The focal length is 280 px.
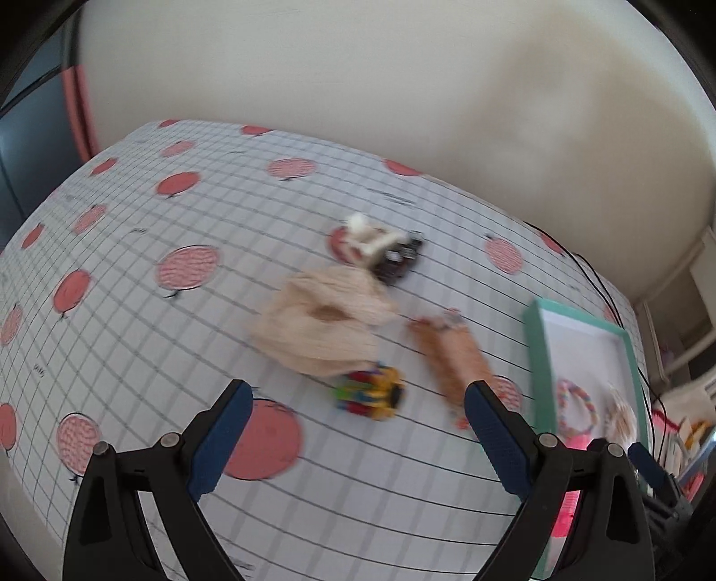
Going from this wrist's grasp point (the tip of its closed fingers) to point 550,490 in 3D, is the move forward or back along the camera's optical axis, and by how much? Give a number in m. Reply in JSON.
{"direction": "back", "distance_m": 0.086}

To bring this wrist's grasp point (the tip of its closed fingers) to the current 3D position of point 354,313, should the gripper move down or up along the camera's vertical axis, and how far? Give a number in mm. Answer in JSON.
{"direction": "up", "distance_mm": 31}

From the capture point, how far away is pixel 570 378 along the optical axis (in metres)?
0.231

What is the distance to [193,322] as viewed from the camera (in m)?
0.199

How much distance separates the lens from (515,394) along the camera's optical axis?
0.703ft

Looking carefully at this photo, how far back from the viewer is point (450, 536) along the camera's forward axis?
0.143 m

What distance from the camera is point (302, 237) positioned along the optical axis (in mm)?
267

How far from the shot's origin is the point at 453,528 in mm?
146

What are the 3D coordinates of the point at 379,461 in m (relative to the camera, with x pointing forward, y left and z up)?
(0.170, -0.015, -0.107)

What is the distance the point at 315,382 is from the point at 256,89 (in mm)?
519

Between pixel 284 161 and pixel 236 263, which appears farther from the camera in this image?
pixel 284 161

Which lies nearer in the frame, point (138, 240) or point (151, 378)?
point (151, 378)

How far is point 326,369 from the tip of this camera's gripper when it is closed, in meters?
0.041

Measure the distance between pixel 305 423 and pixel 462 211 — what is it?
32.9 cm

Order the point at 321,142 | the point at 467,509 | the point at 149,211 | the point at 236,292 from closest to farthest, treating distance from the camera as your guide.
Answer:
the point at 467,509 < the point at 236,292 < the point at 149,211 < the point at 321,142

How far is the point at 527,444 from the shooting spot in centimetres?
6.4

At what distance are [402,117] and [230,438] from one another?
47.4 centimetres

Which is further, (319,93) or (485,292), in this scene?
(319,93)

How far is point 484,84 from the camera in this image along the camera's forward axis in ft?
0.935

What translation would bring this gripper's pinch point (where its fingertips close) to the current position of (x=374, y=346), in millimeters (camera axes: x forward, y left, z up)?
(49, -11, 9)

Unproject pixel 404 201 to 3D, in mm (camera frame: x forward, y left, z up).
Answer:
(333, -59, 135)

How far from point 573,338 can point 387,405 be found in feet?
0.867

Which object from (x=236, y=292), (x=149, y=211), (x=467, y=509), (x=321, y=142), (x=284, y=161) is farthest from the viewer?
(x=321, y=142)

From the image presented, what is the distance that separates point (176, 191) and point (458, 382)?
15.09 inches

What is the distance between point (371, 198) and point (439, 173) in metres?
0.194

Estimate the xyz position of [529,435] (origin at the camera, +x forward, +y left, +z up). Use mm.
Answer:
(68, -53, -40)

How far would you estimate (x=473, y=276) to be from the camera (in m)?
0.282
